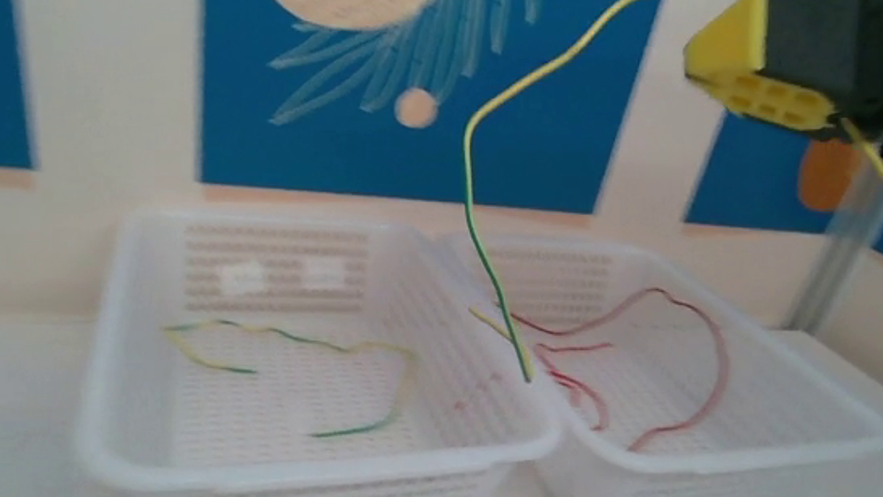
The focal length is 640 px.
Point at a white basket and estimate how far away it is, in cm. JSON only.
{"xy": [215, 452], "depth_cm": 44.1}
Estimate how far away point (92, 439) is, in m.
0.30
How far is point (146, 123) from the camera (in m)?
0.52
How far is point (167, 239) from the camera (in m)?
0.55
